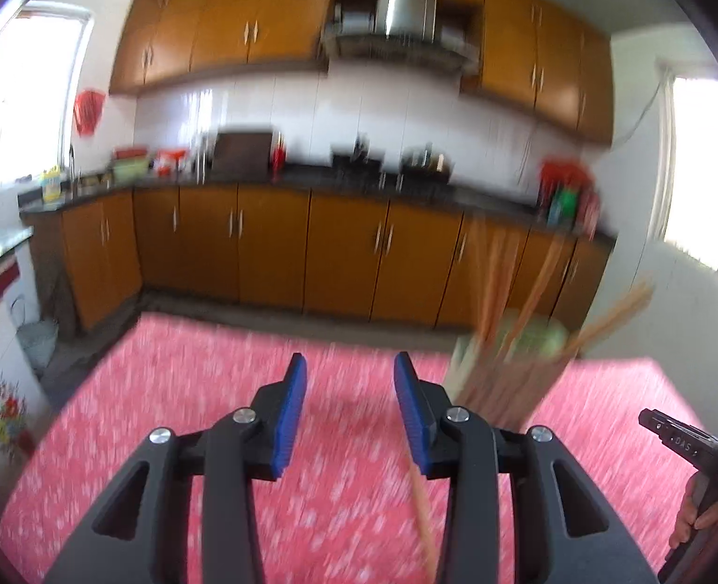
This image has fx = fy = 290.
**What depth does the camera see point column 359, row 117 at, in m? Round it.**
1.58 metres from the camera.

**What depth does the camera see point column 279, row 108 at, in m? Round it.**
1.55 metres from the camera.

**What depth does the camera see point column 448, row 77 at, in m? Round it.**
1.43 metres from the camera.

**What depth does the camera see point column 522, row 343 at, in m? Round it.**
0.29 metres from the camera.

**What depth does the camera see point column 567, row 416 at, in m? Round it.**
0.33 metres from the camera.

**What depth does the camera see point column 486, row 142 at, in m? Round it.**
1.61 metres from the camera.

